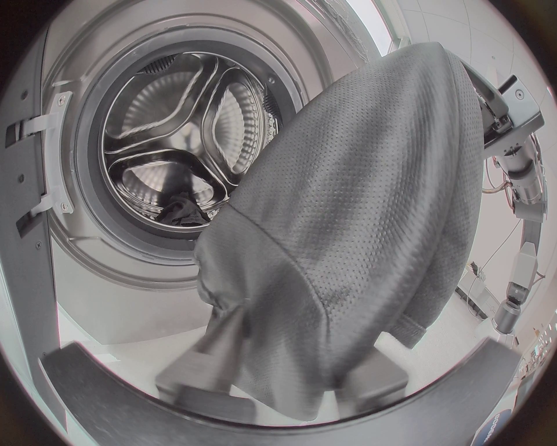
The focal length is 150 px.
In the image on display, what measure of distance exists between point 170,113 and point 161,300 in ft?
1.40

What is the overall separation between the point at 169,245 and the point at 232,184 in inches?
14.13

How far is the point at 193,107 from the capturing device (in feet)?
0.97

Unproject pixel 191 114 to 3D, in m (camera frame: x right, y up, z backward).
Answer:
(-0.224, 0.279, -0.302)

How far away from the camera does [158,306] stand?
0.746ft

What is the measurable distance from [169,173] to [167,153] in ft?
0.21

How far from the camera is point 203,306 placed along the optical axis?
0.31m

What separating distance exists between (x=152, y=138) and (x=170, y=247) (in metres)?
0.30

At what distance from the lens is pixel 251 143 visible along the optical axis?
488 millimetres

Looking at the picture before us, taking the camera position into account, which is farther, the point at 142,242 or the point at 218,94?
the point at 218,94

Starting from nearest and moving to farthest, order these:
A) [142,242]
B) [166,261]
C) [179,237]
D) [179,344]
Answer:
[142,242] < [166,261] < [179,237] < [179,344]

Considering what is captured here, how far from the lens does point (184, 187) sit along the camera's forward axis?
0.43m

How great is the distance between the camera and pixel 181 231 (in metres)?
0.25

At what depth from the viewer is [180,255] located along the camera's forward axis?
214mm

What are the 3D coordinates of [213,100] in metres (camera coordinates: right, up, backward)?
(-0.177, 0.333, -0.318)

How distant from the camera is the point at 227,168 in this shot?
19.01 inches

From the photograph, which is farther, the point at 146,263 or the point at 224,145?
the point at 224,145

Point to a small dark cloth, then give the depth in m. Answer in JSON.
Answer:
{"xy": [182, 210], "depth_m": 0.278}
